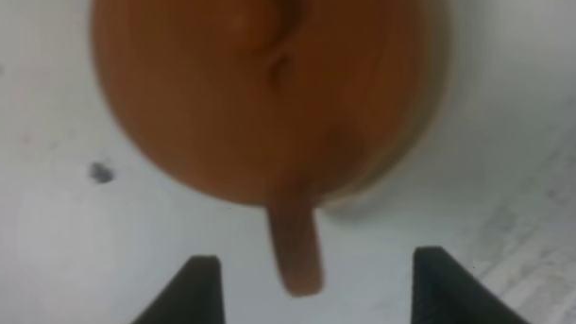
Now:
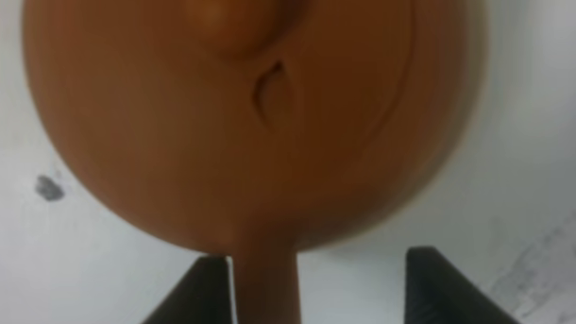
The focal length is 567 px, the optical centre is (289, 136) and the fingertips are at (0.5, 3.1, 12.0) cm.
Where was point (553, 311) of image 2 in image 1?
[535, 247]
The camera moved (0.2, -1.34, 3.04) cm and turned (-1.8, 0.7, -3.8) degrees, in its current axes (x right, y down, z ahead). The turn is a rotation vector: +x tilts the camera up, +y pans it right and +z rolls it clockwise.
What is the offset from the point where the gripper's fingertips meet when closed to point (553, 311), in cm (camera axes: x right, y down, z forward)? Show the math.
Match in image 1: (535, 247)
Lens distortion: small
With the camera's turn undone = (535, 247) rotated by (1.8, -0.7, 3.8) degrees = (518, 244)
Disparity in y = 244 - 311 = -67 px
Pixels from centre = 244 - 136 = 108 px
Depth = (focal length * move down - pixels from centre * move ahead) / disparity = (567 * (-1.34) - 108 * 3.04) / (-67) = (-759.78 - 328.32) / (-67) = -1088.1 / (-67) = 16.2 cm
Right of the camera = (x - centre x) * depth / focal length = (553 - 289) * 16.2 / 567 = 7.5 cm
Down from the camera = (y - centre y) * depth / focal length = (311 - 136) * 16.2 / 567 = 5.0 cm
From the fingertips = (right, down, depth) - fingertips = (7.5, 5.0, 16.2) - (0.5, 3.1, 12.0) = (7.0, 1.9, 4.2) cm
Between the fingers? no
